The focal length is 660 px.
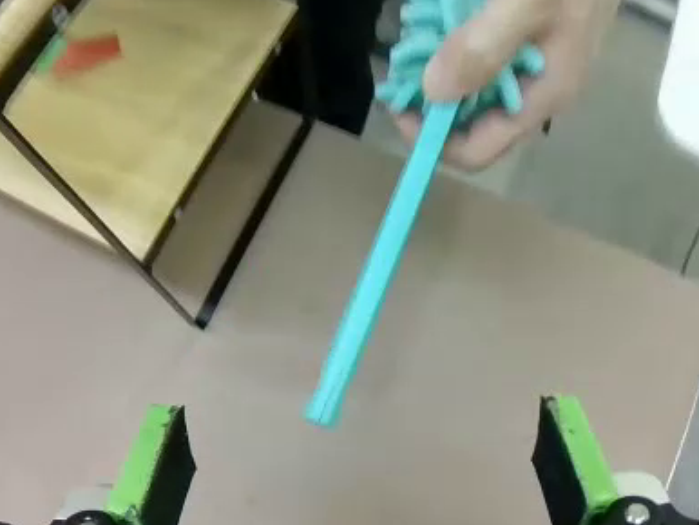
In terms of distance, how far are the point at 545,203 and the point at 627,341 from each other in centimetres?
101.8

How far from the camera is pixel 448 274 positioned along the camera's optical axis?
20.35 inches

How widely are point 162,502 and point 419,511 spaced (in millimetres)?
388

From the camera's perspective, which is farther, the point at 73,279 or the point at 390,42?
the point at 390,42

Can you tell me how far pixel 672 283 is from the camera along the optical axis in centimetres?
51.7

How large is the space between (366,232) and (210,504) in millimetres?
245

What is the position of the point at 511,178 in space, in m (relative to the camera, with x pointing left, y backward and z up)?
(-0.380, -1.489, 0.193)

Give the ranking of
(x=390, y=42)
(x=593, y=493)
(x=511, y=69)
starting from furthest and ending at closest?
1. (x=390, y=42)
2. (x=511, y=69)
3. (x=593, y=493)

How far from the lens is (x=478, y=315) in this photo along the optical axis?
1.663 feet

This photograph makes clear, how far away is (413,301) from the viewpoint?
0.510 meters

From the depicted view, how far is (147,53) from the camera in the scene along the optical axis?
0.391m

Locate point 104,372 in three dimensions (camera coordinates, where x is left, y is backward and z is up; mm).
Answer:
(193, -488, -89)

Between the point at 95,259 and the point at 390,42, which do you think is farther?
the point at 390,42

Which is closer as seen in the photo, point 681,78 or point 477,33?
point 477,33

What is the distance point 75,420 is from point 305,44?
0.339 metres

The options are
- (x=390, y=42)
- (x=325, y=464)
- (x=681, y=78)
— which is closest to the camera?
(x=325, y=464)

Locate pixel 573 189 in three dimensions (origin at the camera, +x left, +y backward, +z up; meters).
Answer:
(-0.532, -1.484, 0.168)

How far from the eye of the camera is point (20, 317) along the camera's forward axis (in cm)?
49.9

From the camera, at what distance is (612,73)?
1.583 meters

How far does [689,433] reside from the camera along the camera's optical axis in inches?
53.35

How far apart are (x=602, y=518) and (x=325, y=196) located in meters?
0.452

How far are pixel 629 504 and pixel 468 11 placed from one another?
0.652 feet

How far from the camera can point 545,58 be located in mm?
242
